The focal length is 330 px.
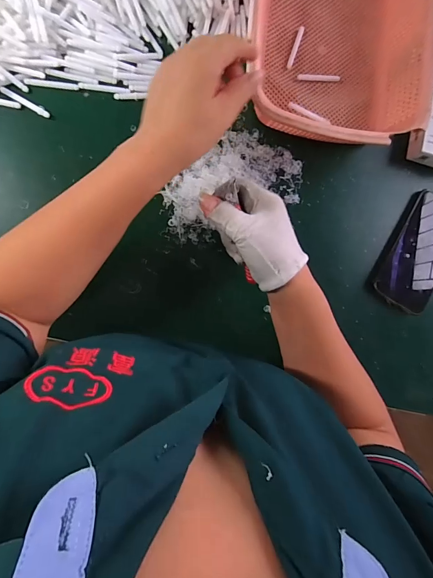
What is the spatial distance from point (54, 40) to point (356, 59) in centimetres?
37.9

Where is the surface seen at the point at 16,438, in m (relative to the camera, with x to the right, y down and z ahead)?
(-0.102, 0.075, 0.174)

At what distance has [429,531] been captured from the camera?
211 millimetres

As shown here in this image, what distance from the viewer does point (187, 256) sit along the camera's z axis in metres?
0.396

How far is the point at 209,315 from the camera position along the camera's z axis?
0.398 m

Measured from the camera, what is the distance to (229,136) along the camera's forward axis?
1.282ft

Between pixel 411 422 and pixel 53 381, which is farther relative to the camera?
pixel 411 422

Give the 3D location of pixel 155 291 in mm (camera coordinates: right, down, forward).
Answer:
(-73, 2, 394)

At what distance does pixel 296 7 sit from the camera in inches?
15.68

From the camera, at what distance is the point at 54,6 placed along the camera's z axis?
35.1cm

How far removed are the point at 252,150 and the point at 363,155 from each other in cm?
15.2

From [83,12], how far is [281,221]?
33.6 cm

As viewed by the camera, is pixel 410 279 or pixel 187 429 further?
pixel 410 279

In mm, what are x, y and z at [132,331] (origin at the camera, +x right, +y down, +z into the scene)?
(-99, 48, 392)

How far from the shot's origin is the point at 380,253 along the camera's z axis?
427 millimetres

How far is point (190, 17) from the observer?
0.370 m

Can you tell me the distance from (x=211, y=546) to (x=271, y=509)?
0.117ft

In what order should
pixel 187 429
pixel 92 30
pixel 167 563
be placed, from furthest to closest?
1. pixel 92 30
2. pixel 187 429
3. pixel 167 563

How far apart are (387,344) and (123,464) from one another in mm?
386

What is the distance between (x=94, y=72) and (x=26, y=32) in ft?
0.243

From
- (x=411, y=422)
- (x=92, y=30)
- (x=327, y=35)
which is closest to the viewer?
(x=92, y=30)

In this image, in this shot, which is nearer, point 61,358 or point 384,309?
point 61,358

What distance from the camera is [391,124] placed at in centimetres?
39.6
